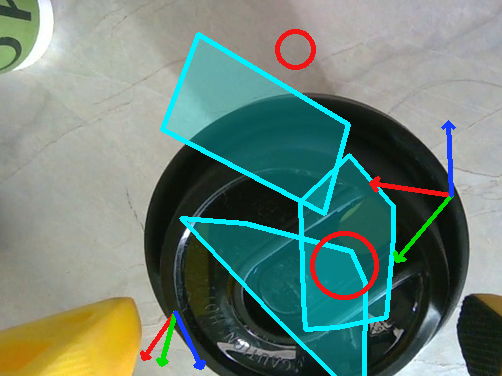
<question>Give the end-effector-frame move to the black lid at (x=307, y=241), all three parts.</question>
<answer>right 0.1 in, up 0.8 in, forward 0.2 in</answer>
